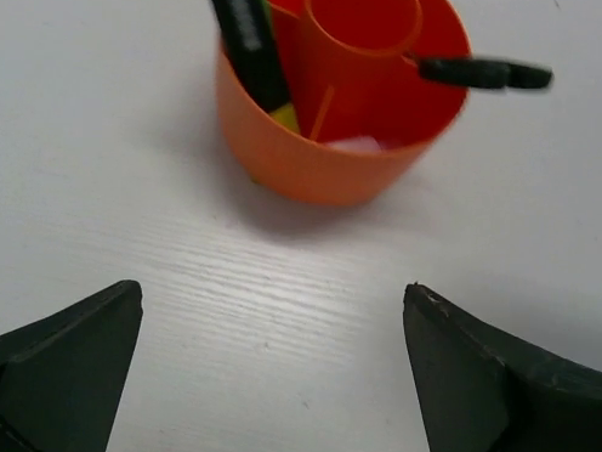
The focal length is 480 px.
(1) Could you estimate how far the spot at pixel (x=418, y=237) is from the camera?
Solution: About 344 mm
(2) Depth estimate for the spot at pixel (x=506, y=351), please.
Solution: About 90 mm
(3) What's the camera depth reading for the spot at pixel (x=189, y=99)?
Solution: About 347 mm
(4) What's the distance from my viewpoint to the spot at pixel (x=119, y=1)?
Solution: About 365 mm
